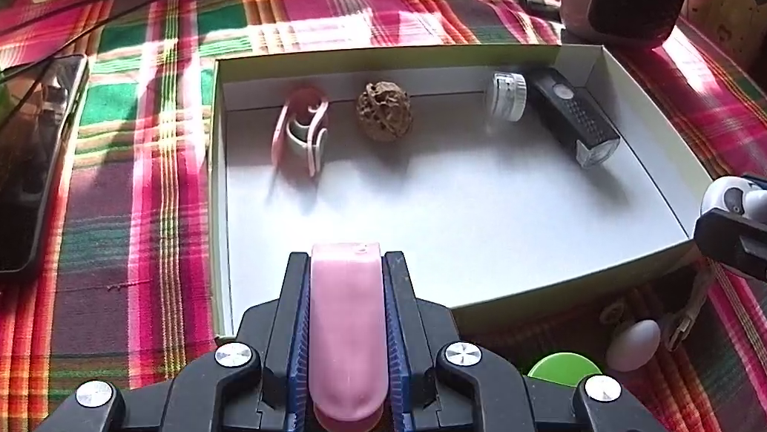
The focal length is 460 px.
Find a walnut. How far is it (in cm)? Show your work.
Location: (384, 109)
Edge pixels: (379, 80), (388, 142)
Size in the image = √((388 − 379)² + (142 − 80)²) = 63 px
Actual size ≈ 3.0 cm
Distance = focal length × actual size / size in the image = 460 × 3.0 / 63 = 21.9 cm
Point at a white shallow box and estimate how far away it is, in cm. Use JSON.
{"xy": [653, 157], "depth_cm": 22.2}
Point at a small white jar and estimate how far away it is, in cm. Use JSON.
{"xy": [507, 96], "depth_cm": 23.3}
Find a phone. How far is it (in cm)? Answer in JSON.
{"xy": [8, 172], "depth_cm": 19.3}
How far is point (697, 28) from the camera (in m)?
0.400
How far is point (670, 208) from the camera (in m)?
0.210
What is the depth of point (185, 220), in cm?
19.4
